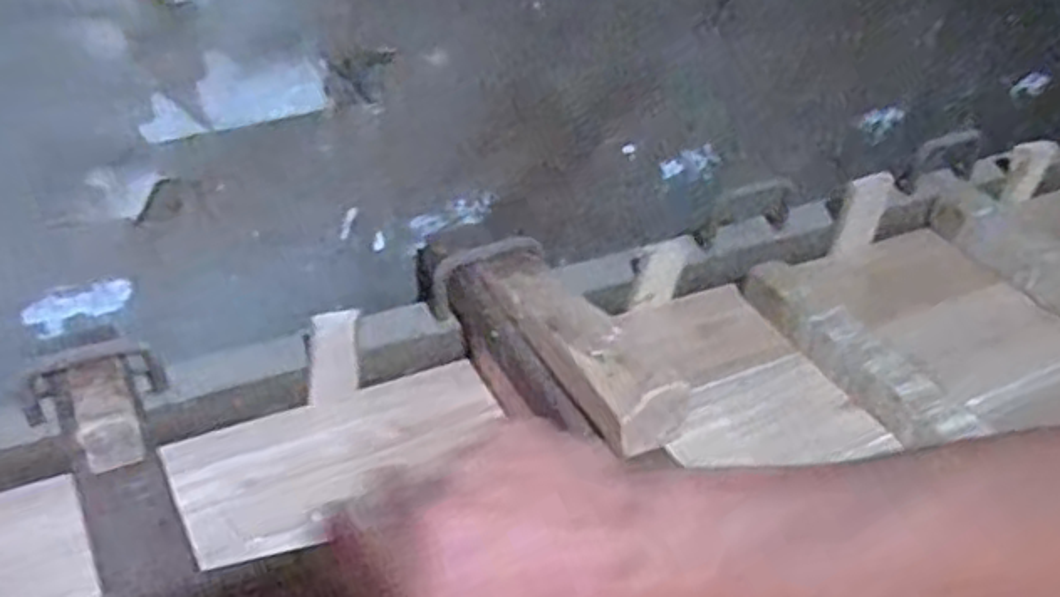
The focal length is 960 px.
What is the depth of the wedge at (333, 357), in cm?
85.7
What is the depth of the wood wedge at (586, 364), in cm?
78.0
